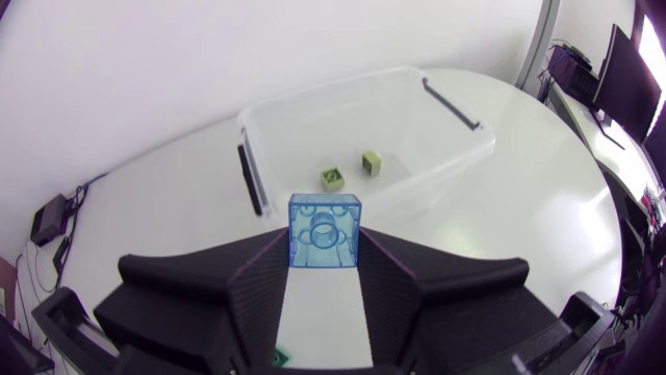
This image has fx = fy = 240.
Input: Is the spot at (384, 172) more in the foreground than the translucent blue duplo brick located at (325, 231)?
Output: No.
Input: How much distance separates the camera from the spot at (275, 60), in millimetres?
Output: It's roughly 514 mm from the lens.
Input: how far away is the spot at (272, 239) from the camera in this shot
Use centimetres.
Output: It's about 8.2 cm away.
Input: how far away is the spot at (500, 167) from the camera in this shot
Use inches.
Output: Around 16.9 in.
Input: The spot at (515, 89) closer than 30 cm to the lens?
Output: No.
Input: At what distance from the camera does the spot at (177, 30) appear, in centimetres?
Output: Depth: 35.4 cm.
